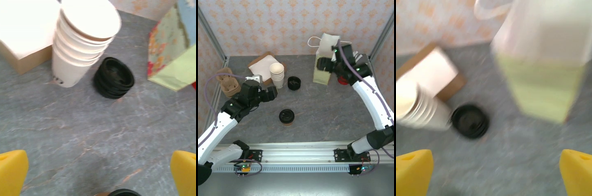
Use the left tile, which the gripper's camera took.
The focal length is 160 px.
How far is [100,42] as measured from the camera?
22.6cm

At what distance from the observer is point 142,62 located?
0.495 metres

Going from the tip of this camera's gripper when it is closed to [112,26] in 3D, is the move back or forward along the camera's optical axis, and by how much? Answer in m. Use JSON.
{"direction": "forward", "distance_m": 0.141}

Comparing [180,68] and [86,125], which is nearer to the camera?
[86,125]

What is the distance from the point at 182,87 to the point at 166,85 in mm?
46

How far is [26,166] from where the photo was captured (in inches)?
3.71

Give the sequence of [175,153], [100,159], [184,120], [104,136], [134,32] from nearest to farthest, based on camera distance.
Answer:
[175,153]
[100,159]
[104,136]
[184,120]
[134,32]

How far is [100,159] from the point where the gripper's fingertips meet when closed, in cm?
25.6

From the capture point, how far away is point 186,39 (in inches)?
14.36

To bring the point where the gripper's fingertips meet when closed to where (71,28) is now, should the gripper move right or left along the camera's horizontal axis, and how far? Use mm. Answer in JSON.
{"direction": "left", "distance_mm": 34}

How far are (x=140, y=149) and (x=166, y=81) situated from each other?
214mm

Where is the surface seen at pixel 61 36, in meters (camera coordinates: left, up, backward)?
(0.052, 0.090, -0.232)

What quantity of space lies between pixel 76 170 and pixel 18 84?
20.9cm

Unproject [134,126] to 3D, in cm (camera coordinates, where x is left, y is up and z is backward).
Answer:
(-8.8, -7.0, -39.3)

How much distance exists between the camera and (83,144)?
0.331 metres

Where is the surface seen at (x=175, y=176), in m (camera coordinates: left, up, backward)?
(-0.044, -0.044, -0.090)

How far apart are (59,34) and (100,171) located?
264 mm

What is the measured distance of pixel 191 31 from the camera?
0.359 metres

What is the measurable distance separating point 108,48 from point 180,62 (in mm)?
194

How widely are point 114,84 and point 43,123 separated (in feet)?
0.537

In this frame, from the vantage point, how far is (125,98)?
0.417 metres

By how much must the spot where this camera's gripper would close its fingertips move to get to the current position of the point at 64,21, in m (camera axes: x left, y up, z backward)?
(0.045, 0.136, -0.119)

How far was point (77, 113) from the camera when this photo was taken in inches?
13.87

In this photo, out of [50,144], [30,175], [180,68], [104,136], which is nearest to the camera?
[30,175]

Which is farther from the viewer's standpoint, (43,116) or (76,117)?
(76,117)

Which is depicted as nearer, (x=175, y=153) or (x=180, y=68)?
(x=175, y=153)

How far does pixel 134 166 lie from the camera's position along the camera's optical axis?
0.354 metres
